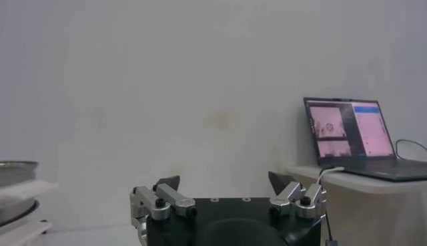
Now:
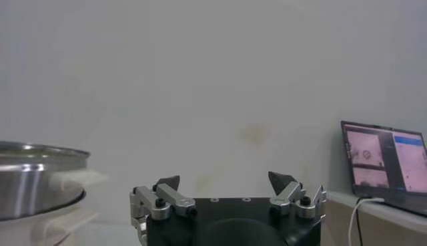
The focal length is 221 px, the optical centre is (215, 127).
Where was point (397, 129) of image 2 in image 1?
[356, 99]
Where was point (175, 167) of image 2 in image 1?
[144, 163]
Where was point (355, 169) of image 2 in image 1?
[319, 142]
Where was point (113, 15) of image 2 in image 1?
[54, 10]
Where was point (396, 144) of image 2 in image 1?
[356, 113]
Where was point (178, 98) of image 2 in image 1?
[138, 93]
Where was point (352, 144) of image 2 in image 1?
[315, 119]
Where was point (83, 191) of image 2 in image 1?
[35, 202]
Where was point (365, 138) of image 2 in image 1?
[327, 112]
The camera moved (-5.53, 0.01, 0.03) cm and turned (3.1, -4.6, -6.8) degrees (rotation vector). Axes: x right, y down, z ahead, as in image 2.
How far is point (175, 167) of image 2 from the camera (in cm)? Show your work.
Match in image 1: (144, 163)
Lens distortion: small
Without the rotation = (144, 163) rotated by (-3.1, 4.6, 6.8) degrees = (158, 167)
Shift in x = 158 - 175 = -17 px
Pixels from centre = 158 - 215 = -57 px
Depth = (focal length × move right - pixels from centre × move ahead) / shift = (221 × (-5.53) - (-57) × 0.03) / (-17) = (-1222.13 - (-1.71)) / (-17) = -1220.42 / (-17) = 71.8 cm
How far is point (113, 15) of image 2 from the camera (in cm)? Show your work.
Match in image 1: (54, 10)
Lens distortion: small
Without the rotation = (54, 10) rotated by (-3.1, 4.6, 6.8) degrees = (96, 14)
Shift in x = 96 - 113 = -17 px
Pixels from centre = 96 - 215 = -119 px
Depth = (focal length × move right - pixels from centre × move ahead) / shift = (221 × (-5.53) - (-119) × 0.03) / (-17) = (-1222.13 - (-3.57)) / (-17) = -1218.56 / (-17) = 71.7 cm
